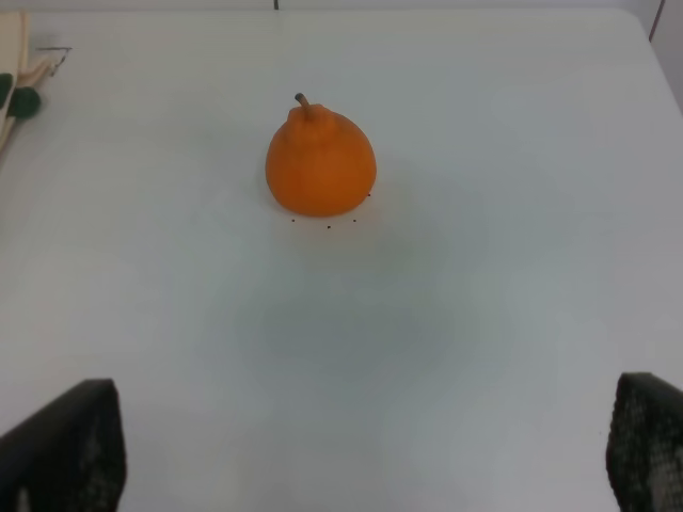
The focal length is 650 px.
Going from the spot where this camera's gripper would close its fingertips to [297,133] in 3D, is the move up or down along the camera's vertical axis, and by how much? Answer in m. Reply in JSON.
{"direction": "up", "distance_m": 0.117}

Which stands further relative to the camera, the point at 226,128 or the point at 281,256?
the point at 226,128

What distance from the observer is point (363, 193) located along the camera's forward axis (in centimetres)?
49.2

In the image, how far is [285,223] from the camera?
1.618ft

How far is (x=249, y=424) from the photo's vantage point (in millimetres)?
386

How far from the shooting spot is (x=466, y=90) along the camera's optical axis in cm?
60.3

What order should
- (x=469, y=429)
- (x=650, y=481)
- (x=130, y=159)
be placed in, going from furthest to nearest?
(x=130, y=159)
(x=469, y=429)
(x=650, y=481)

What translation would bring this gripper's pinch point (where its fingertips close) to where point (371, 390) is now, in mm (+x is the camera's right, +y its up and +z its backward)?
(15, -52, -279)

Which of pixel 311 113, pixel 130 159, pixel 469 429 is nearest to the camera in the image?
pixel 469 429

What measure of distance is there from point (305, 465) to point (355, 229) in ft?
0.609

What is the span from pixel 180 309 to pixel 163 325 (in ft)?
0.052

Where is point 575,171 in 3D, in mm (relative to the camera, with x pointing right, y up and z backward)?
(187, 69, -529)

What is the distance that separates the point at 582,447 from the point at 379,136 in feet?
0.990

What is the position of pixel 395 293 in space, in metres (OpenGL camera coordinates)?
(0.036, -0.026, -0.448)

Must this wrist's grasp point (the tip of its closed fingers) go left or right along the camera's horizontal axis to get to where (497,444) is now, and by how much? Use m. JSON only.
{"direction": "right", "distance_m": 0.086}

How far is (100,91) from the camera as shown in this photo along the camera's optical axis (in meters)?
0.605

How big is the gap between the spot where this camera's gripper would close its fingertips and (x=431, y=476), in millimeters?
265

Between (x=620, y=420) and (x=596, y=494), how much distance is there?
10.54 inches

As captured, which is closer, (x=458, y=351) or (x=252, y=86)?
(x=458, y=351)

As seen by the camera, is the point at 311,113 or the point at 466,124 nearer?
the point at 311,113

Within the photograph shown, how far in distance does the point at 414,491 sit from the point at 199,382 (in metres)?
0.145

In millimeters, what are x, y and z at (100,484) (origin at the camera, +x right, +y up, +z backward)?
(-44, -42, -120)

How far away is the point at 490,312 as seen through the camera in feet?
1.436

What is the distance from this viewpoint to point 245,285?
1.491 ft

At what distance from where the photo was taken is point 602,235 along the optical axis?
0.482 meters

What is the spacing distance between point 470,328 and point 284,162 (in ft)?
0.583

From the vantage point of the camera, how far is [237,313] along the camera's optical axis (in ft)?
1.439
